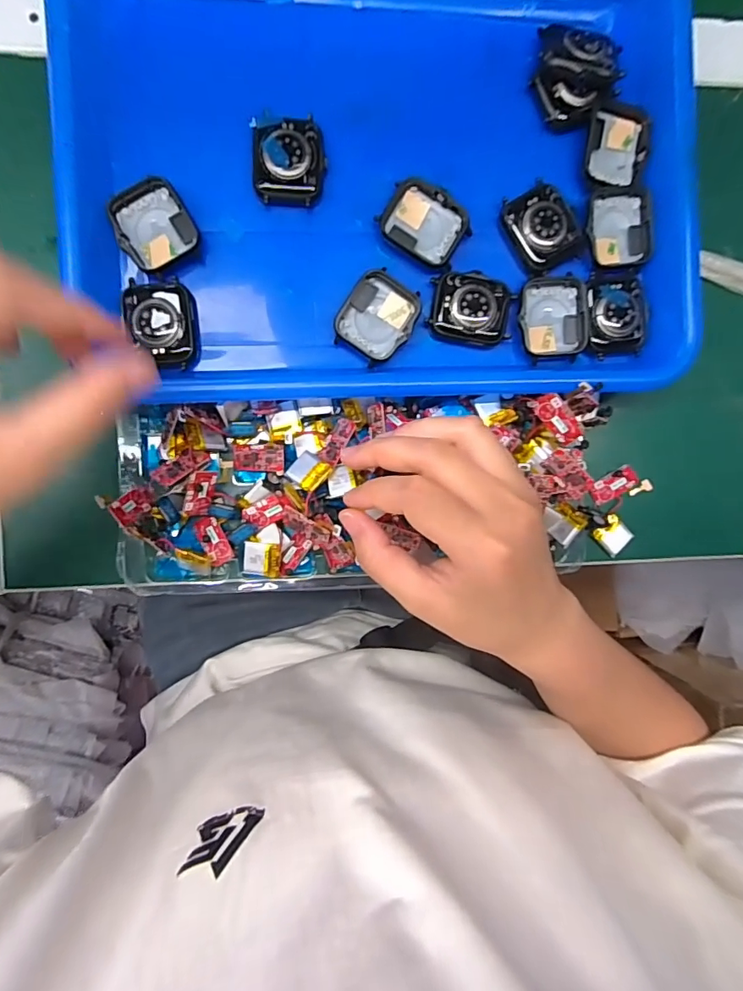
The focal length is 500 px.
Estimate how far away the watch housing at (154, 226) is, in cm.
25.8
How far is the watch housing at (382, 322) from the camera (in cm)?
27.1
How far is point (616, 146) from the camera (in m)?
0.276
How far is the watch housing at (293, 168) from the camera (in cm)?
26.3
